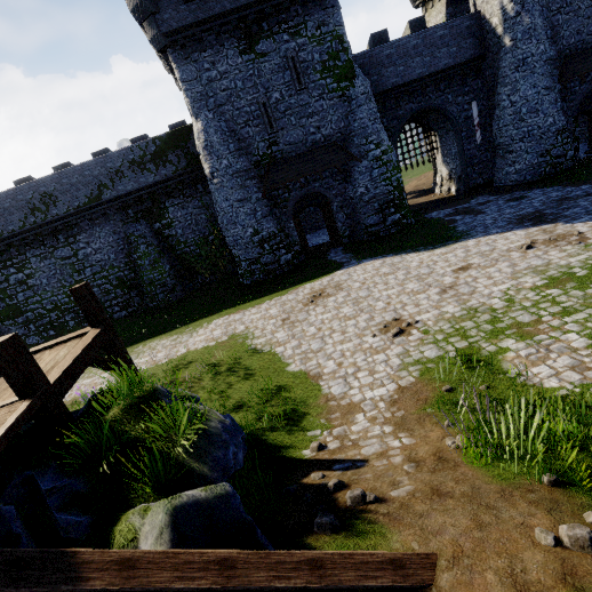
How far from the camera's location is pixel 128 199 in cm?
2408

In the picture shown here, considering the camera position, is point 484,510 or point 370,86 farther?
point 370,86

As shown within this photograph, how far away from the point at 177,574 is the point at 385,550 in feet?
7.84

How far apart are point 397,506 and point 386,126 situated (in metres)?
26.1

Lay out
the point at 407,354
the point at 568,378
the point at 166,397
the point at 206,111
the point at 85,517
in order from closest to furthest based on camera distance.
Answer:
the point at 85,517 < the point at 166,397 < the point at 568,378 < the point at 407,354 < the point at 206,111

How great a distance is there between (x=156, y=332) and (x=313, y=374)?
12.0 m

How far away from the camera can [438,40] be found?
80.2ft

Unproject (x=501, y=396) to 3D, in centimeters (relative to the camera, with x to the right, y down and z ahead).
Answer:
(446, 218, 806)

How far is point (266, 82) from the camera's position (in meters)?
21.0

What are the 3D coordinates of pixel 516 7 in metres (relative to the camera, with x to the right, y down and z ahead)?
(12.97, -17.02, 22.11)

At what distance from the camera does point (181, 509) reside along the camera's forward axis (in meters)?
4.11

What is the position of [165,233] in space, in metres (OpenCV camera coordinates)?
(-9.21, -4.36, 25.52)

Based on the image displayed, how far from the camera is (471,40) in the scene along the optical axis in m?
24.8

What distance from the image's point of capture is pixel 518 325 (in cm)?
1014

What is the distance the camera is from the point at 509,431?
6259 millimetres

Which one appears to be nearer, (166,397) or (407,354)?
(166,397)

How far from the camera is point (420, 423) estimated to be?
25.8 feet

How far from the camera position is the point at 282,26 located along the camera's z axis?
66.7 feet

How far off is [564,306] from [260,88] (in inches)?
741

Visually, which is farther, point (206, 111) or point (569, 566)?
point (206, 111)

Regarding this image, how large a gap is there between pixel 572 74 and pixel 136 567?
3119cm

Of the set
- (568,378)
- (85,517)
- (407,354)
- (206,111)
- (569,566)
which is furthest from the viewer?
(206,111)

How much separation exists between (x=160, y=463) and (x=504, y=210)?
860 inches
